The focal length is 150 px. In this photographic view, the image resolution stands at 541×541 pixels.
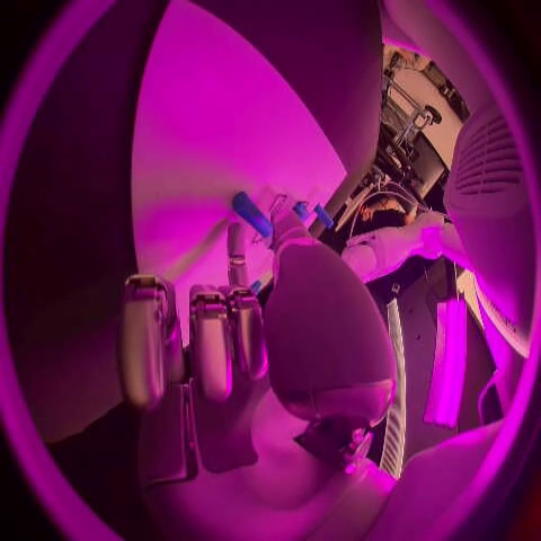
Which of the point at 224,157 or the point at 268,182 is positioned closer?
the point at 224,157

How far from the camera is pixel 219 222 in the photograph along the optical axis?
4.90 inches

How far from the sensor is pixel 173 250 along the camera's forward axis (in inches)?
4.03

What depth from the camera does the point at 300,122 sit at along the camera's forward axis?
0.342 feet

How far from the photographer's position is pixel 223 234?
0.142m

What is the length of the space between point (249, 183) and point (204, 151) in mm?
51

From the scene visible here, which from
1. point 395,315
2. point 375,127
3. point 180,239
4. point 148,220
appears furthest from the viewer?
point 395,315

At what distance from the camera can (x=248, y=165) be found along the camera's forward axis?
4.08 inches

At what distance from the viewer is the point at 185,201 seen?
84 millimetres

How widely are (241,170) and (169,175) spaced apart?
5.3 centimetres

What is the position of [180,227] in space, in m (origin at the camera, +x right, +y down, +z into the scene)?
(-0.061, -0.024, 0.095)

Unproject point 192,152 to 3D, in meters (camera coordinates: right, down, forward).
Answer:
(-0.040, -0.050, 0.066)

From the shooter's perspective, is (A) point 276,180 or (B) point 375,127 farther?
(B) point 375,127

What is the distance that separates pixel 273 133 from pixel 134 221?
0.342 ft

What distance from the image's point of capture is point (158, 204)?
0.230 feet

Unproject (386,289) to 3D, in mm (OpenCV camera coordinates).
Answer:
(2422, 326, 2528)

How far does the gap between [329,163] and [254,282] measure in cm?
25.2

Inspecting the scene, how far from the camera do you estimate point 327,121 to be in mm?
124

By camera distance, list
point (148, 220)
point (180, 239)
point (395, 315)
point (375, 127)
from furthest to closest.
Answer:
point (395, 315)
point (375, 127)
point (180, 239)
point (148, 220)

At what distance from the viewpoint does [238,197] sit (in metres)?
0.117

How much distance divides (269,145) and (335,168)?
0.188m

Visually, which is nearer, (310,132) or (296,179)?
(310,132)

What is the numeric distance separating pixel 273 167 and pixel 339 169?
204 mm
